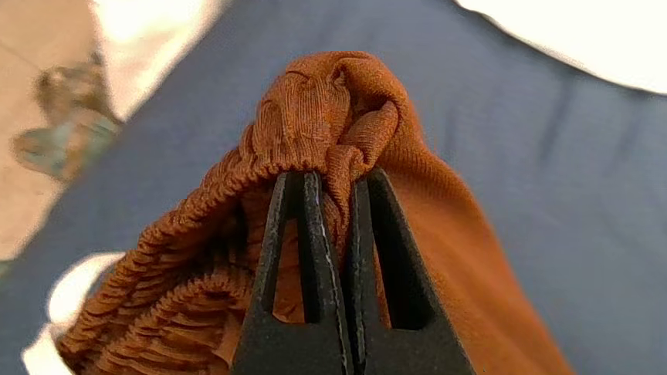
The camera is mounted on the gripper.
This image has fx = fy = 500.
From where this photo was taken, how far away is the spot at (170, 106) in millimeters? No need to be exact. Use a full sentence. Answer: From where the picture was taken, the spot at (170, 106) is about 304 millimeters away.
Please report the distance between the lens and the spot at (91, 84). [millimeters] No need to be exact. Use a full sentence. Answer: The spot at (91, 84) sits 947 millimeters from the camera.
What's nearer the camera in this picture, the spot at (564, 309) or the spot at (81, 49)? Use a full sentence. Answer: Of the spot at (564, 309) and the spot at (81, 49), the shallower in depth is the spot at (564, 309).
Checking: how far is the spot at (606, 287) from the spot at (564, 309) in millimeters? No need to be exact. Use a full sentence. Answer: Going straight from the spot at (606, 287) to the spot at (564, 309) covers 40 millimeters.
